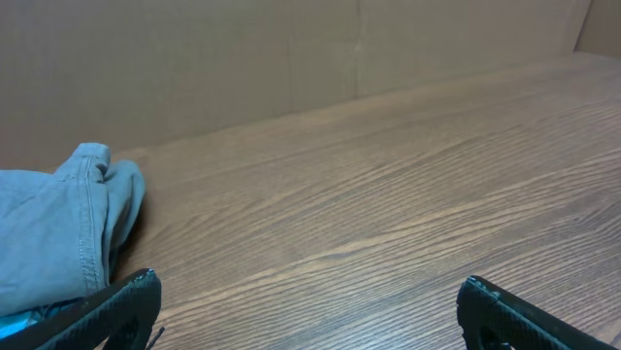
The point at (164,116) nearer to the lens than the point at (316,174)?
no

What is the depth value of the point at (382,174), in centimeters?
around 44 cm

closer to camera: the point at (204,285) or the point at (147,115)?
the point at (204,285)

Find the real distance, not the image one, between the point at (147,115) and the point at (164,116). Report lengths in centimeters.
around 3 cm

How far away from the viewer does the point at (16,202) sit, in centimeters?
around 30 cm

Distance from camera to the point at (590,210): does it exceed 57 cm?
no

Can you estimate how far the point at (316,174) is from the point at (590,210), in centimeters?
around 32 cm

